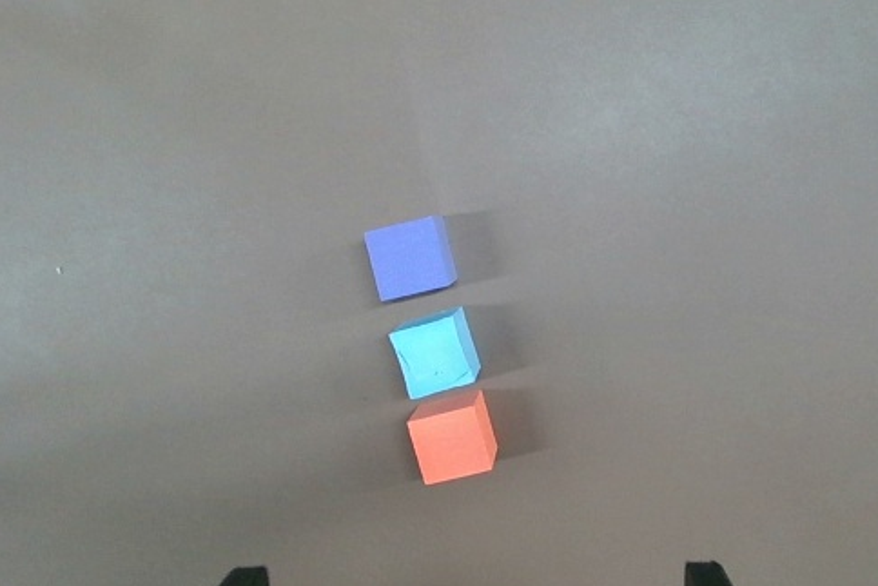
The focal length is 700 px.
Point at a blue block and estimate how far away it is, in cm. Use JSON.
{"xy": [434, 345], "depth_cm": 59.7}
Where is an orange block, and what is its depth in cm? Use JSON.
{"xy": [450, 427], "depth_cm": 61.1}
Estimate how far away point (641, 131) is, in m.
0.62
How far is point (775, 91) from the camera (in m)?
0.61
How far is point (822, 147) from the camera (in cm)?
61.3
